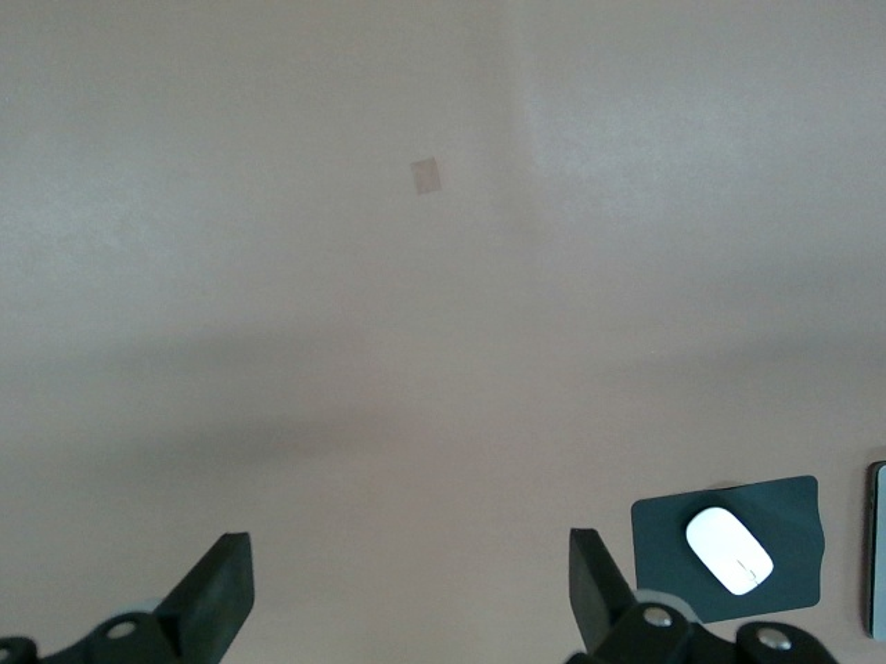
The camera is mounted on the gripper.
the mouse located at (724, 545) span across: 5.8 cm
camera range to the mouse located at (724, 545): 56.0 cm
